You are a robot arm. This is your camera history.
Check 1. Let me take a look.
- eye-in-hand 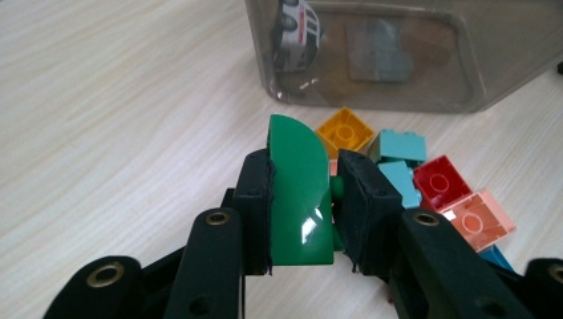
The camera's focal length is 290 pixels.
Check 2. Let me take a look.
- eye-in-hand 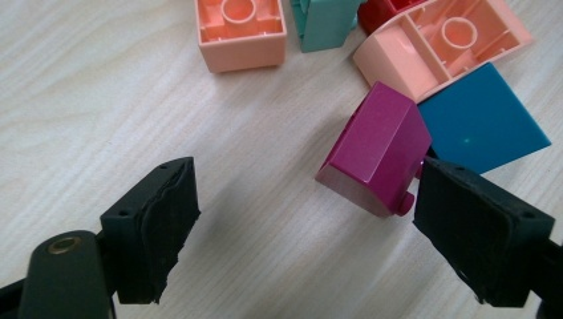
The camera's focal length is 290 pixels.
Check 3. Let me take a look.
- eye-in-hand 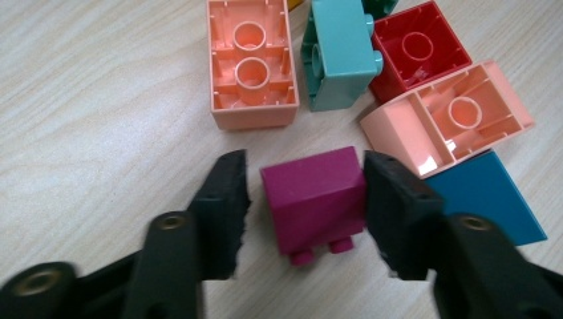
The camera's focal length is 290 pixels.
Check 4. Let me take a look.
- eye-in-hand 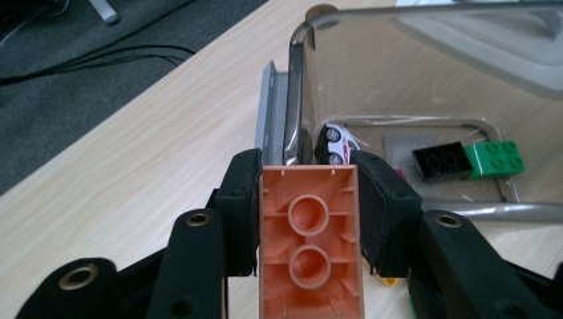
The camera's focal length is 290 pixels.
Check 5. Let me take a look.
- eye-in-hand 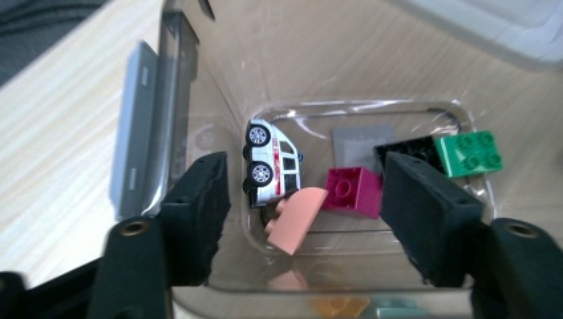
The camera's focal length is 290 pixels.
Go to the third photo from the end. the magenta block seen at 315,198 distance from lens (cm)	8.3
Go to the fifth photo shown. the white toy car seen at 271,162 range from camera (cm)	19.9
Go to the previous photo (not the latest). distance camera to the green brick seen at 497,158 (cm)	27.2
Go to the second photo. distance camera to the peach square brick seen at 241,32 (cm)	10.9
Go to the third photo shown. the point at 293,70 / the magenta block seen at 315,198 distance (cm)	5.0
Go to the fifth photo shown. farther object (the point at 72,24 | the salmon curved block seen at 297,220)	point at 72,24
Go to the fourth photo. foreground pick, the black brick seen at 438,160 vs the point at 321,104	black brick seen at 438,160
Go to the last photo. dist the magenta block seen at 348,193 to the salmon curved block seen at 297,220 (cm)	4.2
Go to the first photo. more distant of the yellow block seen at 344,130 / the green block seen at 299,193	yellow block
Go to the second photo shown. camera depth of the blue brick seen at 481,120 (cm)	9.6
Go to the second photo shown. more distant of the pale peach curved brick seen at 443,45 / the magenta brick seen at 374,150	pale peach curved brick
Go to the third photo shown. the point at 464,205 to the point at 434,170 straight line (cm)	1.5
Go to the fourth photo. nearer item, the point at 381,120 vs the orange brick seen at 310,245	orange brick seen at 310,245
